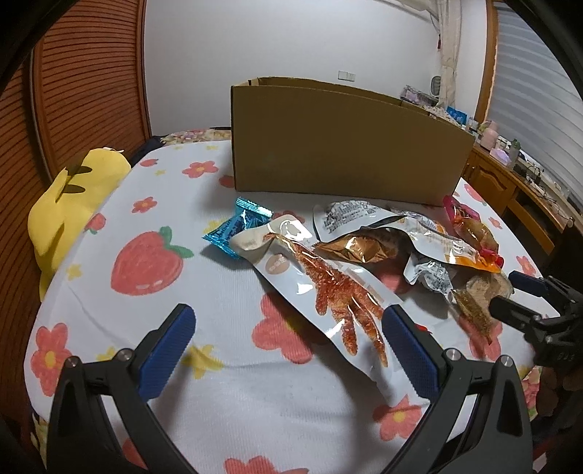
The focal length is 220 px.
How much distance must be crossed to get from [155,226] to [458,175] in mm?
382

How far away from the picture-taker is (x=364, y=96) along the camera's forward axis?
0.357m

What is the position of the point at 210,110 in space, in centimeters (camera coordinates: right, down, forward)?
(-72.6, -121.3, 171.2)

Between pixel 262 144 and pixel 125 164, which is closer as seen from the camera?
pixel 262 144

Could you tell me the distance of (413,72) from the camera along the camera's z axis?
1529 mm

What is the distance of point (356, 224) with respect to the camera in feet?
0.635

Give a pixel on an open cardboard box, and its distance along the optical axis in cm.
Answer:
(346, 145), 21.5 cm

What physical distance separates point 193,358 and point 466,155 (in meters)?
0.363

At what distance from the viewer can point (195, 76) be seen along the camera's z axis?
56.82 inches

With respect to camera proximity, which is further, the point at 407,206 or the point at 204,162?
the point at 204,162

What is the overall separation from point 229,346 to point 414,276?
14.5 centimetres

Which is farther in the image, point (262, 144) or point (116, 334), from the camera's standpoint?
point (262, 144)

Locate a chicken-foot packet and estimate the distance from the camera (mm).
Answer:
[328,291], 146 mm

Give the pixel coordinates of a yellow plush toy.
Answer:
(69, 204)

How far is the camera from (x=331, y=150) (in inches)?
8.63

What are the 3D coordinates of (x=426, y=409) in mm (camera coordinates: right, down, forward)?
(89, 109, 95)

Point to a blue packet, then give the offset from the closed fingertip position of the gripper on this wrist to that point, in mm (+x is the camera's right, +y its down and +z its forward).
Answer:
[237,227], offset (-44, -47, 57)

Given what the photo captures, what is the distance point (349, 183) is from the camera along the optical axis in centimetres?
25.1

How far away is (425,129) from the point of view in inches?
7.64

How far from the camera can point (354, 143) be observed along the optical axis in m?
0.212

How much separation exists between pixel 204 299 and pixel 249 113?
0.171 metres
